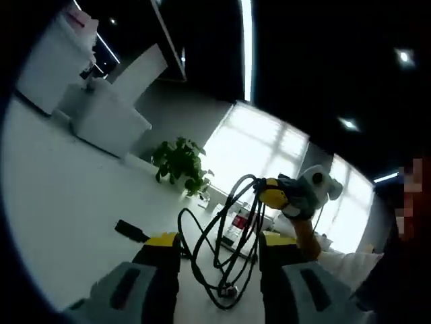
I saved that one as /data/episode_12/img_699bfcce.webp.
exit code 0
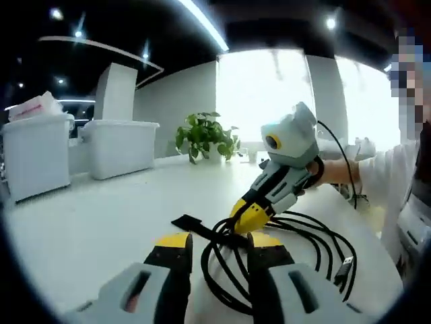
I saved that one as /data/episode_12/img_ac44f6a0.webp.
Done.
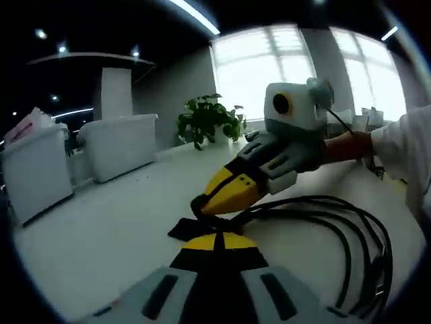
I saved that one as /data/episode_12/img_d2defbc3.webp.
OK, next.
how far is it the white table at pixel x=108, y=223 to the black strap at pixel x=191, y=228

about 0.16m

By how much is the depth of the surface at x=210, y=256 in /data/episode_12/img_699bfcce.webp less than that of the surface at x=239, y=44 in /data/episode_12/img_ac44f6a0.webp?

1.84m

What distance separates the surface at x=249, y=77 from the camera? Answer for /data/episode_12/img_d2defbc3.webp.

about 2.10m

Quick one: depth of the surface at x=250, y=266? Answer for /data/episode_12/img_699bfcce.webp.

about 0.31m

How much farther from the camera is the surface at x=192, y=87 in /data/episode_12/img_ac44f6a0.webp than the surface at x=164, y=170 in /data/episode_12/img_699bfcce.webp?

1.82m

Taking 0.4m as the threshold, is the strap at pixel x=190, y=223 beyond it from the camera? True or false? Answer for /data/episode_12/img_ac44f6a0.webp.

false

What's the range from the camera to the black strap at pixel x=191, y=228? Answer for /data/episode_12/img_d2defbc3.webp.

about 0.15m

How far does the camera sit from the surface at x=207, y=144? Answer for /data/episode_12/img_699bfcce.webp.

about 2.72m

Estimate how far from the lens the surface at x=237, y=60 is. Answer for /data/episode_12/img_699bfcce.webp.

about 2.04m

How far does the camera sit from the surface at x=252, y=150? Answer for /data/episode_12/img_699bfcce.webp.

about 2.62m

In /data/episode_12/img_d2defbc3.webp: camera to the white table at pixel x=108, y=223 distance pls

about 0.17m

